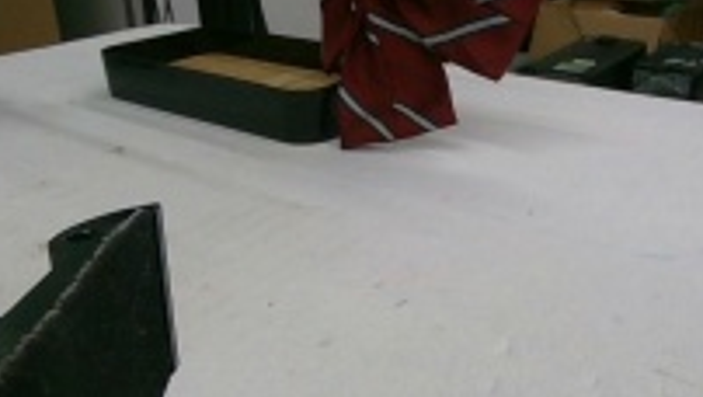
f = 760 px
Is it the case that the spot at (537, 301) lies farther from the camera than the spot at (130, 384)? yes
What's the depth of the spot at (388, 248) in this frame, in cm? about 29.8 centimetres
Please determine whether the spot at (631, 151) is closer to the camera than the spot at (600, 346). no
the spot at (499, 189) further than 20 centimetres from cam yes
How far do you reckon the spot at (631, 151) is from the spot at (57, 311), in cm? about 34.9 centimetres
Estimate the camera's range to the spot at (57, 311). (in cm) about 7.5 centimetres
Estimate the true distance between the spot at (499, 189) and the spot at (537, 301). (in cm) about 9.7 centimetres
